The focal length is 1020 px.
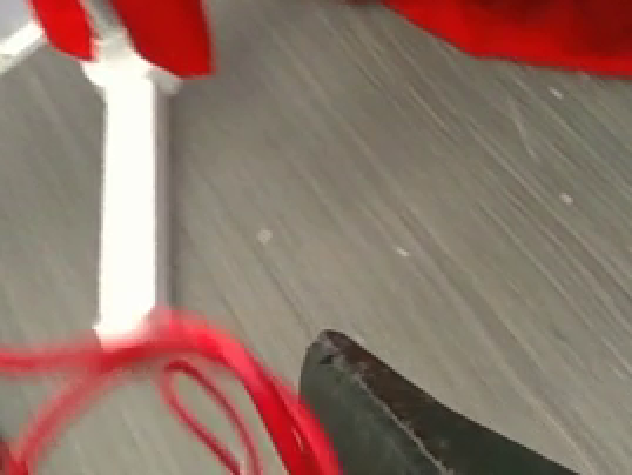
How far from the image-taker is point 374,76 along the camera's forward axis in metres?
0.533

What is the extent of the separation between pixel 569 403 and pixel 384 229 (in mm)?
115

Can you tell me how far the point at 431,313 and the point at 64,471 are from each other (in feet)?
0.621

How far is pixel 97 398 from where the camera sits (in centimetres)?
49.5

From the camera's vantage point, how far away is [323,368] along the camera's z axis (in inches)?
5.33

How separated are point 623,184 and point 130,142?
24.0 cm

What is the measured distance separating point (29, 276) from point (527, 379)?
26.6 centimetres

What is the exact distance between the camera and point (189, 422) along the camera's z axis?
0.459 metres

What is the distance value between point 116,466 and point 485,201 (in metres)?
0.210

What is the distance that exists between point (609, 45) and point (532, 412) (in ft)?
0.558

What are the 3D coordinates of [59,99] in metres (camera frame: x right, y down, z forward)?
(-0.155, -0.084, 0.600)

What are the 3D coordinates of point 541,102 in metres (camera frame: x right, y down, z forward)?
(0.101, -0.062, 0.496)

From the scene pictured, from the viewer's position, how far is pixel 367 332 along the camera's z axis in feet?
1.537

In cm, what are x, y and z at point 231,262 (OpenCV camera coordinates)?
(-4.3, 1.2, 50.8)

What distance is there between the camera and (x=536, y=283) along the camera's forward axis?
456mm

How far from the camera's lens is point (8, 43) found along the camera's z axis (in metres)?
0.658

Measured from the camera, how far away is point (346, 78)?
539 mm

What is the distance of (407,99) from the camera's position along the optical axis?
1.706ft
